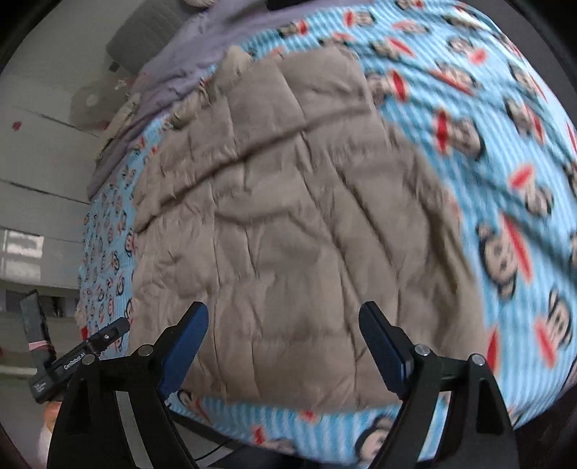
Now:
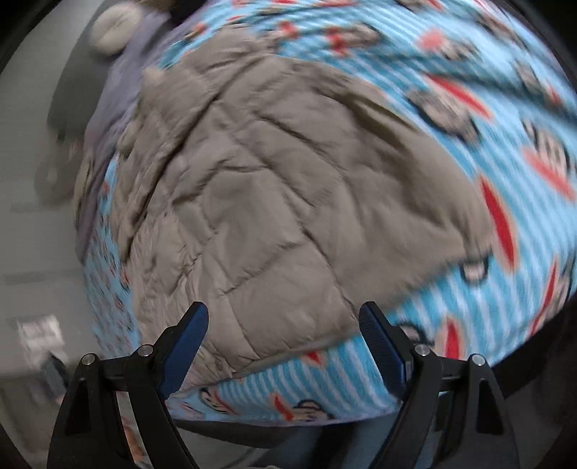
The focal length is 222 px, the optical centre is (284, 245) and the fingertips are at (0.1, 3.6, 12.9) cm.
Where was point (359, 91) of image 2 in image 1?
[447, 215]
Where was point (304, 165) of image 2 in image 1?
[371, 265]
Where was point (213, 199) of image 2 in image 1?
[267, 242]
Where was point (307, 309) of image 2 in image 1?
[322, 385]
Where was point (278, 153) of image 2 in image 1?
[351, 238]
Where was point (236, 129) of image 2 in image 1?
[314, 180]
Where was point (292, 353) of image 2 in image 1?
[292, 406]
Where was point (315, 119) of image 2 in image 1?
[397, 220]
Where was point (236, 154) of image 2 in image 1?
[307, 210]
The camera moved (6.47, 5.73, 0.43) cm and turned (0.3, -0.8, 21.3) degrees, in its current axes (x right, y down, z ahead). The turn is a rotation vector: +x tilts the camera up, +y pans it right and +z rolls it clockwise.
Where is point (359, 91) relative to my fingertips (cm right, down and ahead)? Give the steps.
Same point in image 1: (447, 215)
Lens distortion: too large to triangulate
Depth ≈ 15.4 cm
Right of the camera ≈ 6.7 cm
Down from the camera ≈ -13.7 cm
From the fingertips = (right, down, depth) − fingertips = (6.7, -13.7, 15.4) − (0.1, 3.6, 12.9) = (6.6, -17.3, 2.5) cm
Is that point where the fingertips would close? no
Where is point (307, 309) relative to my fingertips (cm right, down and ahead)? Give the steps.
Same point in image 1: (322, 385)
Lens distortion: too large to triangulate
Depth ≈ 16.9 cm
Right of the camera = (x − centre x) × depth ÷ focal length = (307 − 284) × 16.9 ÷ 222 = 1.8 cm
Down from the camera = (y − centre y) × depth ÷ focal length = (309 − 245) × 16.9 ÷ 222 = 4.9 cm
From the fingertips = (right, down, depth) − fingertips = (1.8, 4.9, 16.9) − (0.1, 3.6, 12.9) = (1.7, 1.3, 4.0) cm
Is that point where the fingertips would close? no
